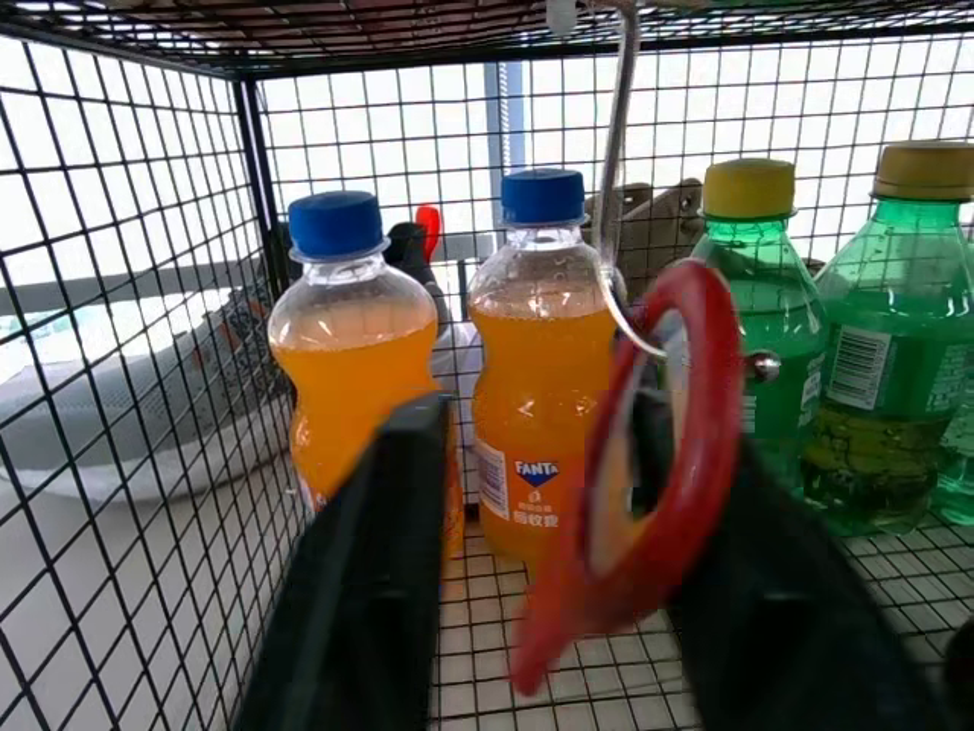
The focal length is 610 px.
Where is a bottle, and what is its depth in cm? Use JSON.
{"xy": [894, 290], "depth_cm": 22.4}
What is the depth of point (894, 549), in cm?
26.3
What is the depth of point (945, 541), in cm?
26.5
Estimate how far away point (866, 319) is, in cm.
22.7
